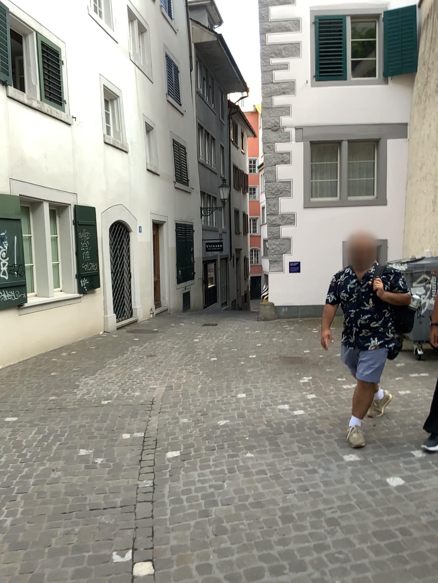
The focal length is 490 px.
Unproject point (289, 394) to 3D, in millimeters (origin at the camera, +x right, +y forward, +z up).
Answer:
(733, 4965, -1115)

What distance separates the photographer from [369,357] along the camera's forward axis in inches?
147

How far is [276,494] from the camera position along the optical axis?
2982 mm

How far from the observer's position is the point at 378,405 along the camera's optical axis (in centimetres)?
423

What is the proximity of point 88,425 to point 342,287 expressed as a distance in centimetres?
263

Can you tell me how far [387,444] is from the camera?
360 cm

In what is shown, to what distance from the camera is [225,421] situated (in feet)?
14.5

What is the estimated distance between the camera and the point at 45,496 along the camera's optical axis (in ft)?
10.3

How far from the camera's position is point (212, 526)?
8.79 ft

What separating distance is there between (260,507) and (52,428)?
95.0 inches

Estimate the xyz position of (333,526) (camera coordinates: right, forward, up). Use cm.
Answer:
(61, 258, -128)

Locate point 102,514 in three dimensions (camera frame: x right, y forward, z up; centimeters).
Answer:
(-69, 291, -138)

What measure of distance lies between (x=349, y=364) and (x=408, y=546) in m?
1.58

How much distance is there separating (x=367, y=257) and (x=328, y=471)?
1.58 metres

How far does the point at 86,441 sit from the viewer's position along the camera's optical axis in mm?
4125

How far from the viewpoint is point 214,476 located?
3.33 metres

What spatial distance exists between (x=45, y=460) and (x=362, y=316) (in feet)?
8.82
